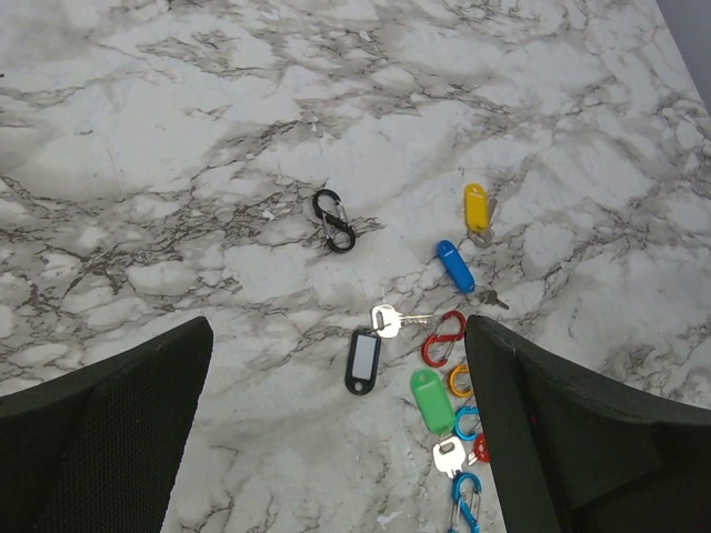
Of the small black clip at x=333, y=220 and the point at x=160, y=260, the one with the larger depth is the small black clip at x=333, y=220.
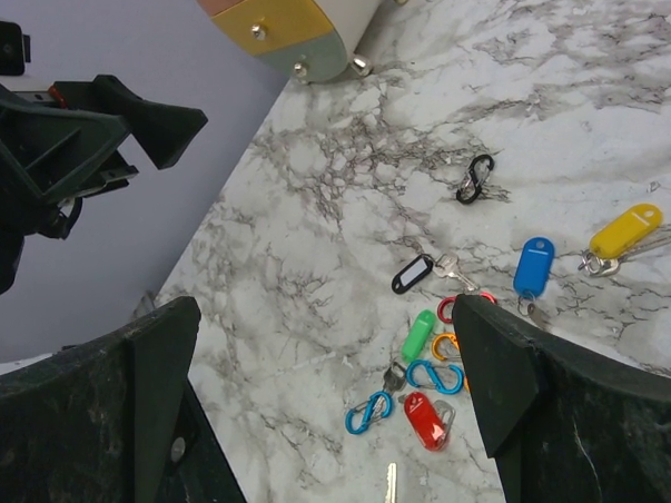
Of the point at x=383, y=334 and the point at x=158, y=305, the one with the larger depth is the point at x=158, y=305.
